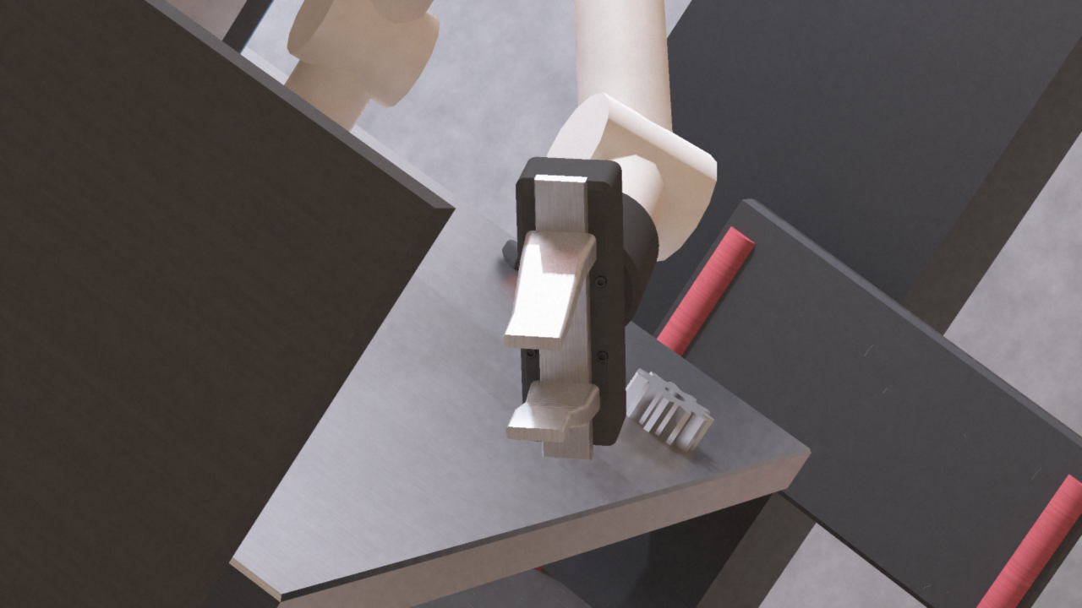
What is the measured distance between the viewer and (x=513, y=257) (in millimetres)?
2014

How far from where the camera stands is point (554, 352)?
1416 millimetres

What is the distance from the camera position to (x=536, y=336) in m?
1.34

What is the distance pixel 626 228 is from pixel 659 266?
172.6 cm

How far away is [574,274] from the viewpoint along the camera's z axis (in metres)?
1.37

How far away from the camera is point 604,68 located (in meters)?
1.56

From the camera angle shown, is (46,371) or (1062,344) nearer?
(46,371)

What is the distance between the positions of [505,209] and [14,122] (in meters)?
3.28

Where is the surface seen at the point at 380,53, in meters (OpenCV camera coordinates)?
(-0.083, -0.130, 1.776)

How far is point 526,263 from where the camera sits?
4.518ft

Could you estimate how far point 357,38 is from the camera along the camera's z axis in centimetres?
177.1

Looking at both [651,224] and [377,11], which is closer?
[651,224]

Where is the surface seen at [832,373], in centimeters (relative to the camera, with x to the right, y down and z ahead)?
(25.6, 6.1, 302.0)

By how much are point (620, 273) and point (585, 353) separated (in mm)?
37

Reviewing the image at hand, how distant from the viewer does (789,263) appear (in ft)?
9.98

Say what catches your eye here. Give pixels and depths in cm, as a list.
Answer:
- gear (666, 410): 183.3 cm

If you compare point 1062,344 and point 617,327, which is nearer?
point 617,327

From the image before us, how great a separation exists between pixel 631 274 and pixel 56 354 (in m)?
0.38
